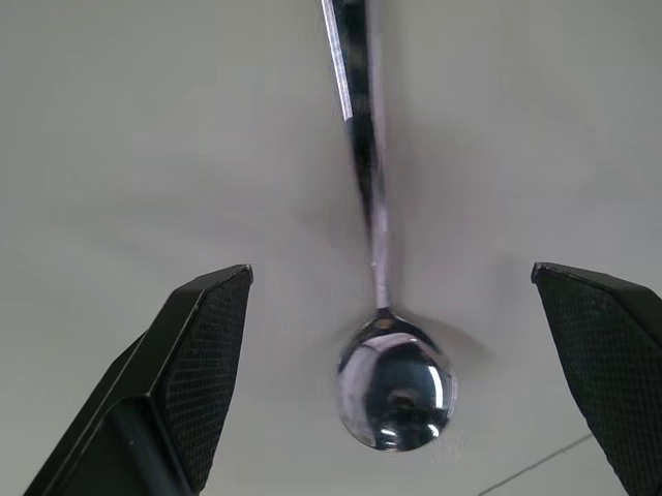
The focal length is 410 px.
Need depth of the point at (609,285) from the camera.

7.5cm

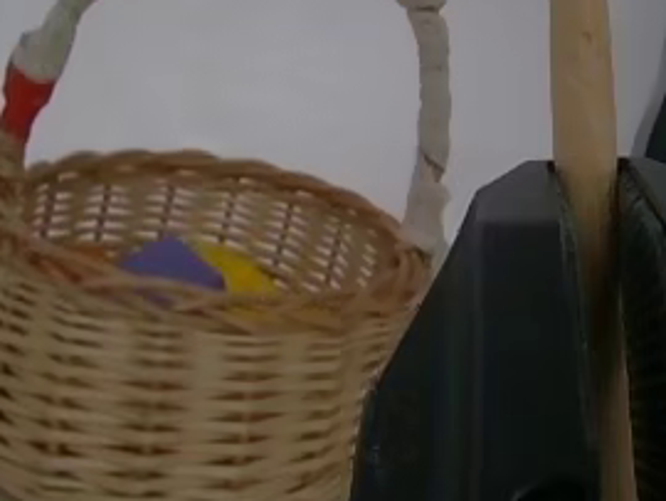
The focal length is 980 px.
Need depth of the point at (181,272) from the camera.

46.0cm

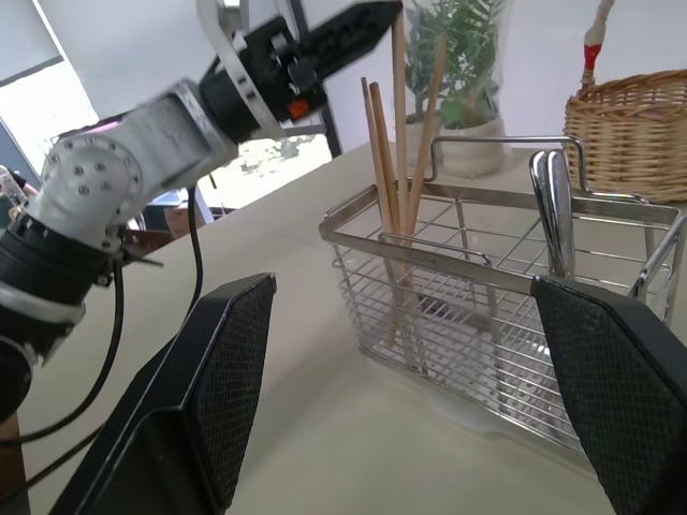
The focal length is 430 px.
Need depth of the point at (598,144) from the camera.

44.6cm

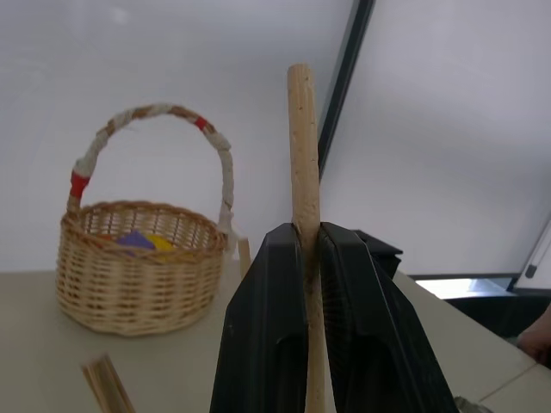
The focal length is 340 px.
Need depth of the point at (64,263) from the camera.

38.1cm

